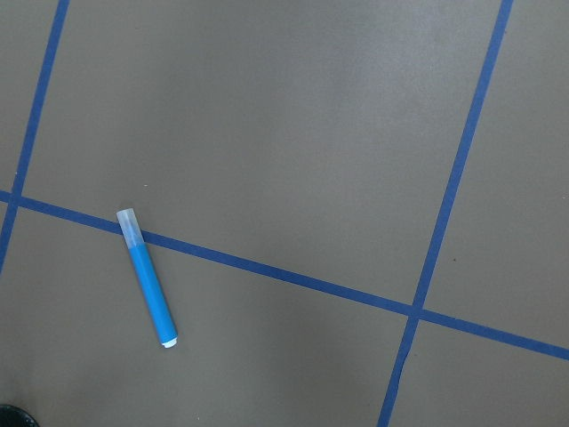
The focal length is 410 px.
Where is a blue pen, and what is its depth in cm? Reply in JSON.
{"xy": [164, 326], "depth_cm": 37.7}
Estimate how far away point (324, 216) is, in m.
0.385
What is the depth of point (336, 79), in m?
0.383
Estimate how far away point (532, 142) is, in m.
0.379
